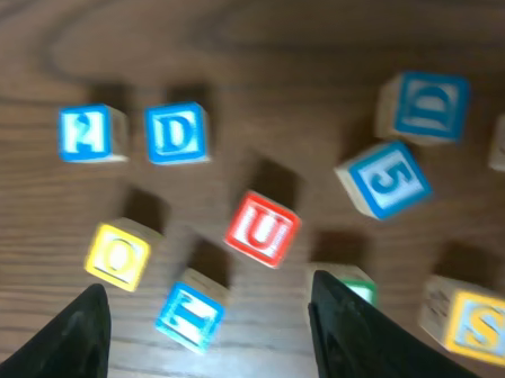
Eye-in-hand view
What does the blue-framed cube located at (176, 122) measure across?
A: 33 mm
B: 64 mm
A

